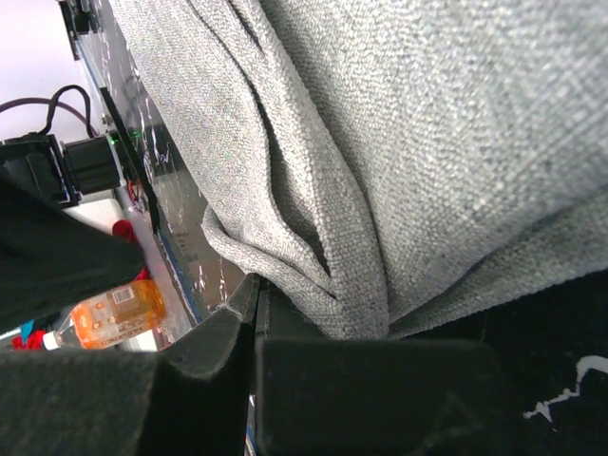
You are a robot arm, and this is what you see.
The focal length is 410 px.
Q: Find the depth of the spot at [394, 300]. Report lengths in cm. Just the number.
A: 9
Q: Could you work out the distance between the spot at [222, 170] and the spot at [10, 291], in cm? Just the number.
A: 8
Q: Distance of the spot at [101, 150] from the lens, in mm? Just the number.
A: 450
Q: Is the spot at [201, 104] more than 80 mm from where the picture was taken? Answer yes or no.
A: yes
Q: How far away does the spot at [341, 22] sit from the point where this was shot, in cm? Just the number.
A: 8
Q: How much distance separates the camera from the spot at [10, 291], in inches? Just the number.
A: 5
